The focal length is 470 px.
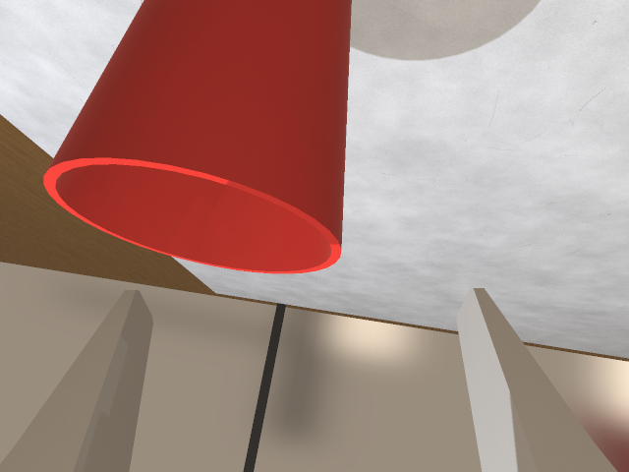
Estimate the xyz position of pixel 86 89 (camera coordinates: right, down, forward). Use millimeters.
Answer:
(-143, -92, 298)

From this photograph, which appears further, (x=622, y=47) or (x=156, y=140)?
(x=622, y=47)

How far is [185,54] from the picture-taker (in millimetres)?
118

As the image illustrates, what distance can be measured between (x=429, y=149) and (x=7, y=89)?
0.919 ft

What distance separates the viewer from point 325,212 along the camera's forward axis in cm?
12.5

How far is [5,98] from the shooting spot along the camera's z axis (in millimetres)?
327

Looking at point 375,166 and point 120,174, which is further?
point 375,166

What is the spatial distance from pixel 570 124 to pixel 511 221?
13.4 cm

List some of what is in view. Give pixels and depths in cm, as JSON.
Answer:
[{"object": "cup", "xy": [220, 124], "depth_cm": 11.1}]

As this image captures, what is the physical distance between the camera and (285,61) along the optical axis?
0.126 m

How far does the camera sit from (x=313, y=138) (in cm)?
12.6

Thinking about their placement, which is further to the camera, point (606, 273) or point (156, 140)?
point (606, 273)

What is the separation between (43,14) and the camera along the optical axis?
0.238m

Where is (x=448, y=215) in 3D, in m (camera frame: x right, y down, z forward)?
(0.108, -0.016, 0.382)

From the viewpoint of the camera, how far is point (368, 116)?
27.2 centimetres

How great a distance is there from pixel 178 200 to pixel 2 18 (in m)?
0.161

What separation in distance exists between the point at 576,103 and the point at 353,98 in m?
0.111

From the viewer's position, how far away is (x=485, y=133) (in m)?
0.268
